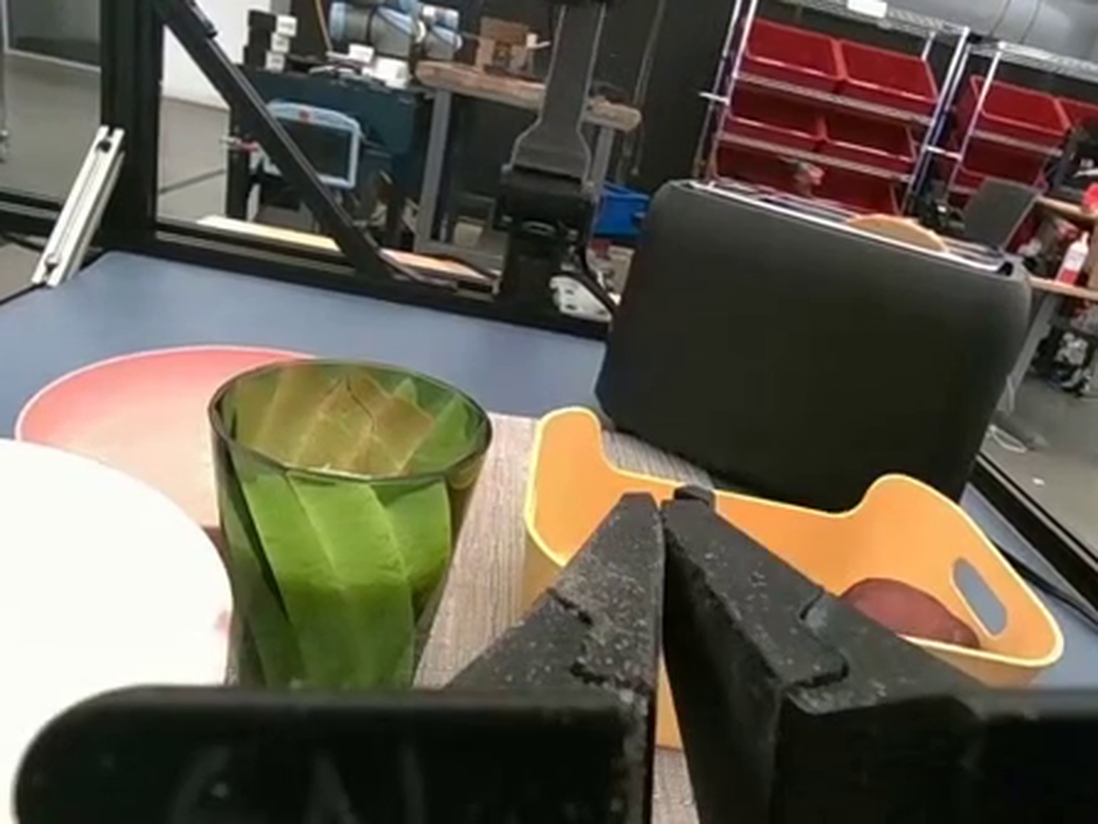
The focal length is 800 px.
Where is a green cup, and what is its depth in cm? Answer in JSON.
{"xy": [350, 439], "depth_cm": 29.9}
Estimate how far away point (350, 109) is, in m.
2.600
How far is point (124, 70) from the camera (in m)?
0.637
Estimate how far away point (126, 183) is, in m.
0.669
